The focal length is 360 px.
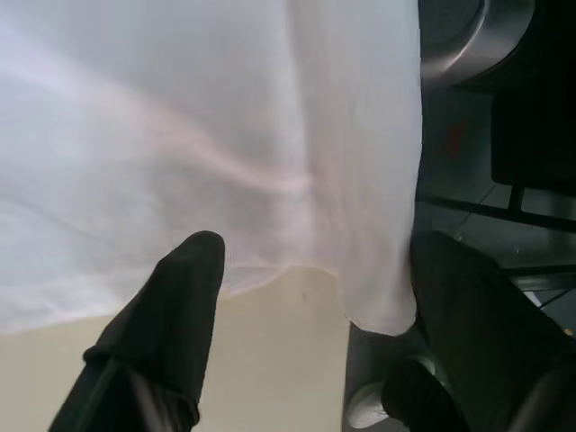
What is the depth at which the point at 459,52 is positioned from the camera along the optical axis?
0.256 meters

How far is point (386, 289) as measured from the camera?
0.096 meters

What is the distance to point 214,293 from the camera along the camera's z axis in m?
0.084

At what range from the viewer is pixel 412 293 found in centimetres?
9.4

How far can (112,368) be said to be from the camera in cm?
6.6

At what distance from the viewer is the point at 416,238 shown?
8.9 centimetres

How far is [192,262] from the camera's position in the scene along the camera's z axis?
7.9 cm

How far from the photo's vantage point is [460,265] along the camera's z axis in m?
0.077

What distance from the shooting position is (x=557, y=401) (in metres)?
0.060
